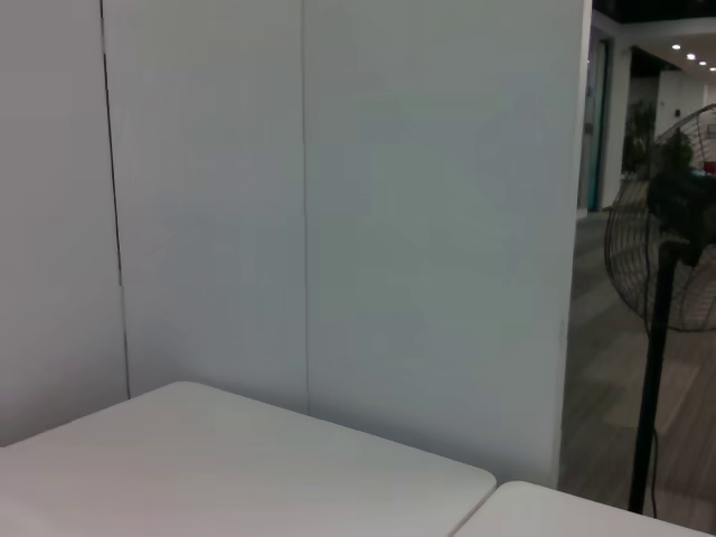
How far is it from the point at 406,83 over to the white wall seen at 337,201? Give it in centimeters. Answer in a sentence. As the crow flies, the point at 406,83 to the white wall seen at 337,201 is 19 centimetres.
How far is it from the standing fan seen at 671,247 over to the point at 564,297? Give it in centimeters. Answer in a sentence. As the crow flies, the standing fan seen at 671,247 to the point at 564,297 is 90 centimetres.
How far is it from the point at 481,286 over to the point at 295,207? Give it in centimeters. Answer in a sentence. As the crow flies, the point at 481,286 to the point at 295,207 is 31 centimetres.
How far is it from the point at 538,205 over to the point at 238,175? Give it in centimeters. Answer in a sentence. As the crow flies, the point at 538,205 to the point at 238,175 is 47 centimetres.
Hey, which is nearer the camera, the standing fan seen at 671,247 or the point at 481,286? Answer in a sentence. Looking at the standing fan seen at 671,247 and the point at 481,286, what sits nearer the lens is the point at 481,286.
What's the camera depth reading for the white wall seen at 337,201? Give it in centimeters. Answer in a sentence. The estimated depth of the white wall seen at 337,201 from the camera is 98 centimetres.
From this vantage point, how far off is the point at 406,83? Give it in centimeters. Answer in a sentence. Along the camera's viewing axis, the point at 406,83 is 88 centimetres out.
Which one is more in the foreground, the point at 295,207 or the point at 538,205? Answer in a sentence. From the camera's viewpoint, the closer of the point at 295,207 and the point at 538,205 is the point at 538,205.
